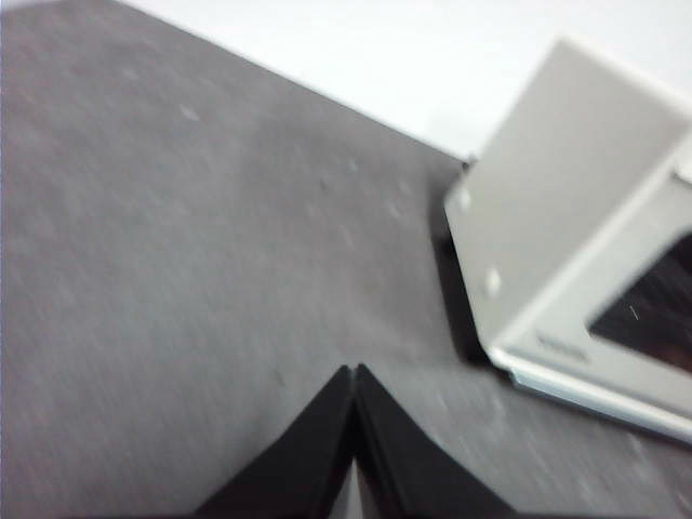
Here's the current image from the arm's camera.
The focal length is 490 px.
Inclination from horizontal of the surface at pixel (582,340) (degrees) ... 89
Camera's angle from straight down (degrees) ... 58
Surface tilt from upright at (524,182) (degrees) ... 0
